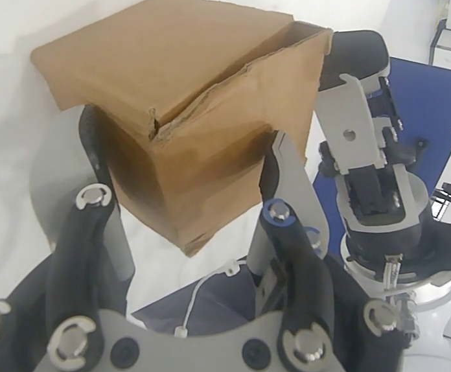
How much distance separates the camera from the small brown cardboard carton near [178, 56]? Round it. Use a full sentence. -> The range from the camera to the small brown cardboard carton near [178, 56] is 11 centimeters.
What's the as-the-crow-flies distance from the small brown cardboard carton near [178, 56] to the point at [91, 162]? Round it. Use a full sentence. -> The small brown cardboard carton near [178, 56] and the point at [91, 162] are 5 centimeters apart.
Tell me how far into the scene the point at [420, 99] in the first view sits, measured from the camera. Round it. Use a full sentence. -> The point at [420, 99] in the first view lies at roughly 57 centimeters from the camera.
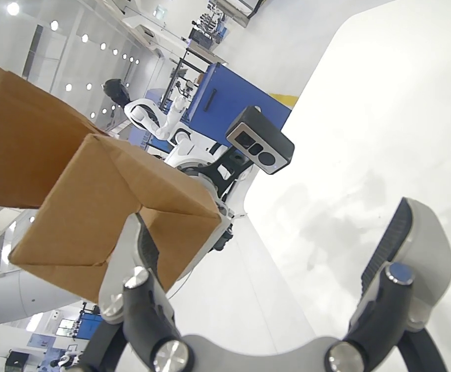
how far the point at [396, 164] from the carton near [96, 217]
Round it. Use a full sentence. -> The carton near [96, 217] lies at a distance from the point at [396, 164] of about 37 centimeters.
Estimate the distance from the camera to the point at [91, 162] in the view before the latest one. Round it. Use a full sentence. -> Seen from the camera, the point at [91, 162] in the view before the latest one lies at a depth of 9 centimeters.
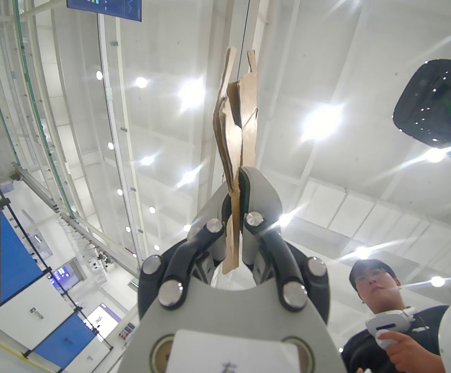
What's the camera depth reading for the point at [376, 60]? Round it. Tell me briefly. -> The point at [376, 60] is at a depth of 210 centimeters.
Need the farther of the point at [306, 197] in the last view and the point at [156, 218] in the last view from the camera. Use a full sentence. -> Of the point at [306, 197] in the last view and the point at [156, 218] in the last view, the one sitting further away is the point at [156, 218] in the last view.
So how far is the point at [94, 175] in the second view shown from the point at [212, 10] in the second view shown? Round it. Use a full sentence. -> The point at [94, 175] in the second view shown and the point at [212, 10] in the second view shown are 668 centimeters apart.
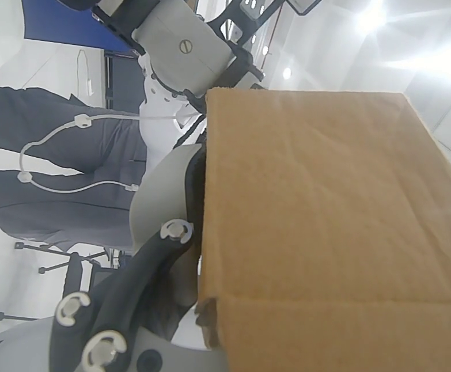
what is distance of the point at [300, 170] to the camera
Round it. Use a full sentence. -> The image puts the point at [300, 170] at a depth of 8 centimeters.
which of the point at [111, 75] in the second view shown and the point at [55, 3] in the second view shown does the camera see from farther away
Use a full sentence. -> From the camera's viewpoint, the farther of the point at [111, 75] in the second view shown and the point at [55, 3] in the second view shown is the point at [111, 75] in the second view shown.
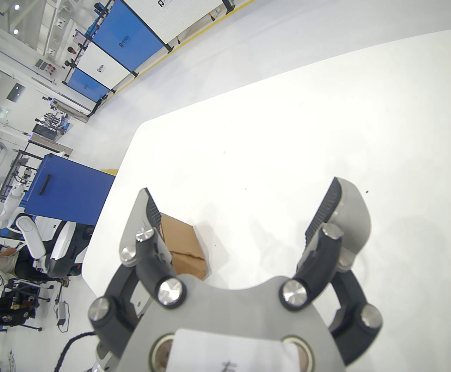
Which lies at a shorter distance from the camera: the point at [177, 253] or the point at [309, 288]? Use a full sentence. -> For the point at [177, 253] versus the point at [309, 288], closer to the camera is the point at [309, 288].
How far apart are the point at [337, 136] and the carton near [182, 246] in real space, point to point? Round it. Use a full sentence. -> The distance of the point at [337, 136] from the carton near [182, 246] is about 28 centimeters.
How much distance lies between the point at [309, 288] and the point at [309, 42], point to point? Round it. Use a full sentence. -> A straight line from the point at [309, 288] to the point at [309, 42] would be 180 centimeters long.
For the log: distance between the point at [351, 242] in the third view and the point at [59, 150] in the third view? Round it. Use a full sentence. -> Measured point to point, the point at [351, 242] in the third view and the point at [59, 150] in the third view are 750 centimeters apart.
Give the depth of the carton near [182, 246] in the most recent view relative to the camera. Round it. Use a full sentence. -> In camera coordinates, the carton near [182, 246] in the most recent view has a depth of 25 centimeters.
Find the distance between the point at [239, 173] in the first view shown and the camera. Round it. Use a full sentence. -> The point at [239, 173] in the first view shown lies at roughly 13 centimeters from the camera.
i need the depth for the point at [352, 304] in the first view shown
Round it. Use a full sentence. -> From the lens, the point at [352, 304] in the first view shown is about 8 centimeters away.
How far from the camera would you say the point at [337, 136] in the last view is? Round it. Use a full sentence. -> The image puts the point at [337, 136] in the last view at a depth of 25 centimeters.
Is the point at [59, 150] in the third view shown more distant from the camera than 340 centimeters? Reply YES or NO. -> YES.
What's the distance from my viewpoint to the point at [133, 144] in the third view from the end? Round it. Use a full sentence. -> The depth at the point at [133, 144] in the third view from the end is 435 centimeters.
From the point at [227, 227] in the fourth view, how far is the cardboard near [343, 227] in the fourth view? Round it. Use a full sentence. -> The point at [227, 227] in the fourth view and the cardboard near [343, 227] in the fourth view are 3 centimeters apart.
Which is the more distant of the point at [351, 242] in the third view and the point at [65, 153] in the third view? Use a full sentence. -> Of the point at [351, 242] in the third view and the point at [65, 153] in the third view, the one farther from the camera is the point at [65, 153] in the third view.
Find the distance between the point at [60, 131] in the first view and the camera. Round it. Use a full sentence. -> The point at [60, 131] in the first view is at a depth of 10 centimeters.
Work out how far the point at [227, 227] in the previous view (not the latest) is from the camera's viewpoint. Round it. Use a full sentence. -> Measured from the camera, the point at [227, 227] in the previous view (not the latest) is 7 centimeters away.
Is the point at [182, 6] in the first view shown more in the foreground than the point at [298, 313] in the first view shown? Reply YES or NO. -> NO.
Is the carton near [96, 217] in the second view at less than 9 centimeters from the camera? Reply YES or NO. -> NO.
